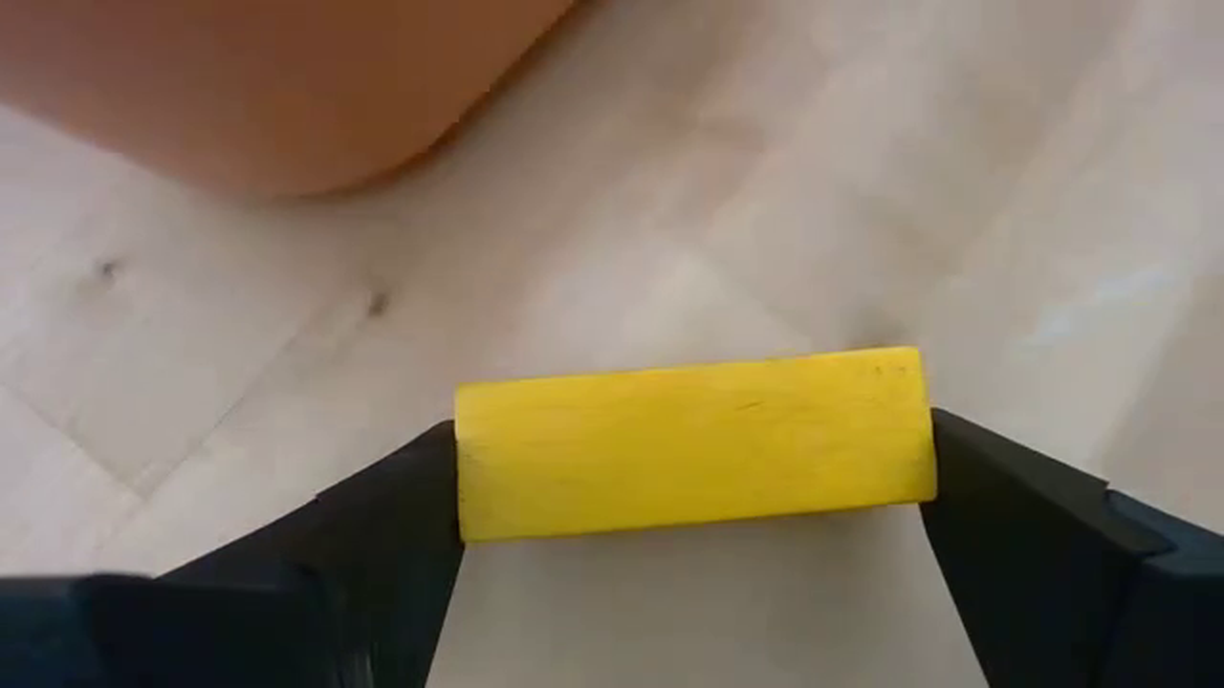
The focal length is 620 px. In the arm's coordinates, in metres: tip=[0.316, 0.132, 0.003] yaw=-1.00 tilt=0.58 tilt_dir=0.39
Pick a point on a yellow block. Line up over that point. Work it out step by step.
Yellow block: at (693, 444)
Going straight down, the gripper lands at: (674, 458)
Gap right in the image ≈ -0.001 m
Gap up in the image ≈ 0.001 m
Image right, in the arm's axes = (cos(yaw), sin(yaw)) = (cos(-1.00), sin(-1.00)) = (0.540, -0.841)
Image up, in the arm's axes = (-sin(yaw), cos(yaw)) = (0.841, 0.540)
Move = gap right × image right + gap up × image up = -0.001 × (0.540, -0.841) + 0.001 × (0.841, 0.540) = (0.000, 0.001) m
Target = tip + move = (0.316, 0.132) + (0.000, 0.001) = (0.316, 0.133) m
Length of the move = √(0.000² + 0.001²) = 0.001 m
Already lined up (within 0.02 m)? 0.001 < 0.02, so yes
